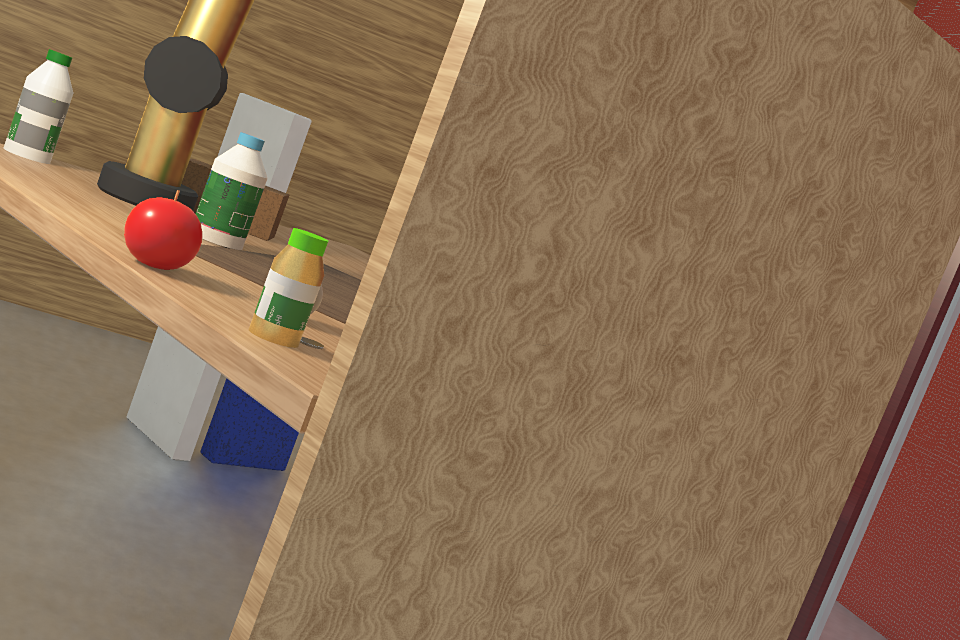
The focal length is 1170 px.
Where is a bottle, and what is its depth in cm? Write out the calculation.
Location: (290, 290)
Edges: (272, 341), (311, 233)
Apparent size = sqrt((311 - 272)^2 + (341 - 233)^2) = 115 px
Physical size ≈ 9.2 cm
Depth = focal length * physical size / apparent size = 1170 * 9.2 / 115 = 93.6 cm
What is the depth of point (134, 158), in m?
1.460
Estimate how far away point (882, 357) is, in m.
1.236
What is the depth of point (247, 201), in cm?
136.8
